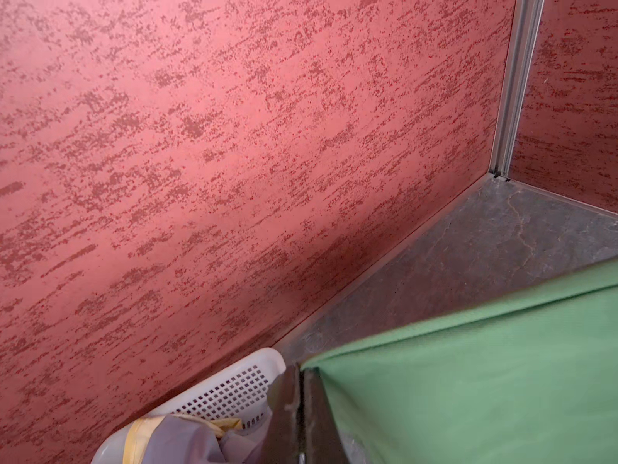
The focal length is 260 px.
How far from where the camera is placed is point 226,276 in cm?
42.7

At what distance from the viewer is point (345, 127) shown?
0.417 meters

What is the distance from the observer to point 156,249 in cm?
34.6

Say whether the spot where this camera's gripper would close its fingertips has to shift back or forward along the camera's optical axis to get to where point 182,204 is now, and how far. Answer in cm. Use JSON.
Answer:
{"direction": "forward", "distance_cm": 24.0}

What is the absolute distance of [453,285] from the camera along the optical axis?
1.766ft

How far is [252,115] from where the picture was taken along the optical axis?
33.1 cm

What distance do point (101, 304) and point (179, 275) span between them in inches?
3.96

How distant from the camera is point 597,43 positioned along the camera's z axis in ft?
1.554

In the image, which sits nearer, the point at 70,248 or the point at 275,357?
the point at 70,248

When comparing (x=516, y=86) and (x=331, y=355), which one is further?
(x=516, y=86)

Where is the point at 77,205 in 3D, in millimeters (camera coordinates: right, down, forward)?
(-255, -28, 279)

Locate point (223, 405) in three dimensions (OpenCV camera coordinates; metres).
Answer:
(-0.157, 0.294, 0.470)

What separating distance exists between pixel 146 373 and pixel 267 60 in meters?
0.493

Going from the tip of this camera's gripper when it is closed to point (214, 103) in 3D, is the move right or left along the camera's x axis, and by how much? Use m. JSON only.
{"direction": "left", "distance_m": 0.108}

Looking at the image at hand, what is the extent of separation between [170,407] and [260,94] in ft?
1.592

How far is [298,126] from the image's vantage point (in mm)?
372

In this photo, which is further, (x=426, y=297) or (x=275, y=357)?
(x=426, y=297)

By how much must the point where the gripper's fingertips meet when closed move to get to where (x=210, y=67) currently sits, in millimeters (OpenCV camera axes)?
(-106, -221, 188)

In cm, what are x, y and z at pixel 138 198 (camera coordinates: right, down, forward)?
(-20.5, -3.8, 30.6)

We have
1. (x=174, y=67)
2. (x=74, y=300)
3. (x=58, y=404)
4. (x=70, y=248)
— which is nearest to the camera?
(x=174, y=67)

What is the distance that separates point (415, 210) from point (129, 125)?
0.581m

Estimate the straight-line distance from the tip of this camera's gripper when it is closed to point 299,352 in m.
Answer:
0.484

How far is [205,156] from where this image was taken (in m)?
0.323

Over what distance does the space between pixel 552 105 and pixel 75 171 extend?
84.9 centimetres

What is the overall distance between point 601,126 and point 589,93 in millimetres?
66

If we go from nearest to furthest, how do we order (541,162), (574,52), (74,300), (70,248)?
1. (70,248)
2. (74,300)
3. (574,52)
4. (541,162)

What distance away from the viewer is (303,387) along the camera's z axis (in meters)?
0.082
